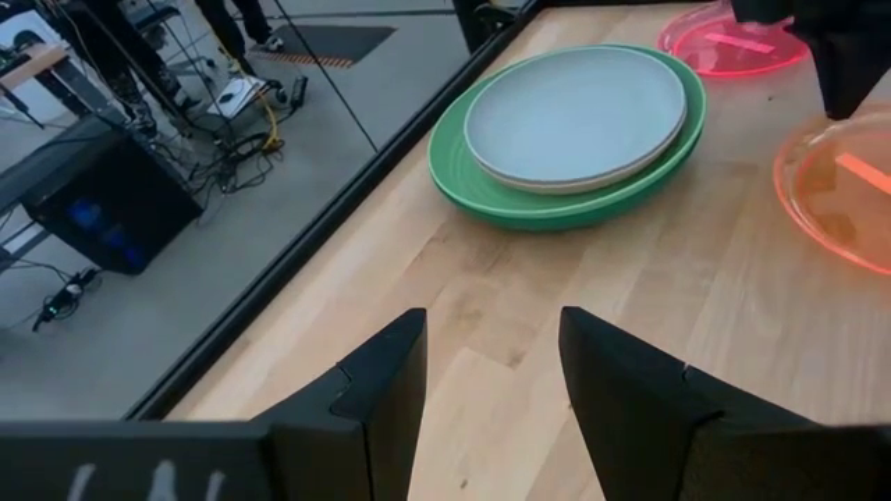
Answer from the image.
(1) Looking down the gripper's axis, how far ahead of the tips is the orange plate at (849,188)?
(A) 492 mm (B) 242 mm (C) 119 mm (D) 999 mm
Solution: B
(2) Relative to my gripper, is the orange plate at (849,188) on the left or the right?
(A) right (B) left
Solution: A
